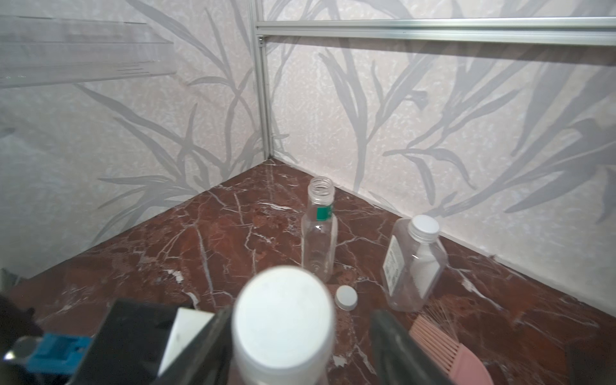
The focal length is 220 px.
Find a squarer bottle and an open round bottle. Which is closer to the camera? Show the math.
Squarer bottle: at (413, 263), depth ≈ 32.0 cm
Open round bottle: at (318, 233), depth ≈ 36.1 cm
Compare the depths: 32.0 < 36.1
Closer: squarer bottle
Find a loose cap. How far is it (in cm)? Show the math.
Location: (346, 297)
Edge pixels: (334, 294), (357, 300)
Apparent size = √((357 - 334)² + (300 - 294)²) = 24 px
Real size ≈ 4.2 cm
Distance = focal length × real size / apparent size = 220 × 4.2 / 24 = 38.5 cm
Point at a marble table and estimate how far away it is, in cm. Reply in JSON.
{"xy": [167, 253], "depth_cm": 48.5}
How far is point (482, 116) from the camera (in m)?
0.423
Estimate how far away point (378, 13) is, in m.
0.462
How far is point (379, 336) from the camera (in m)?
0.086
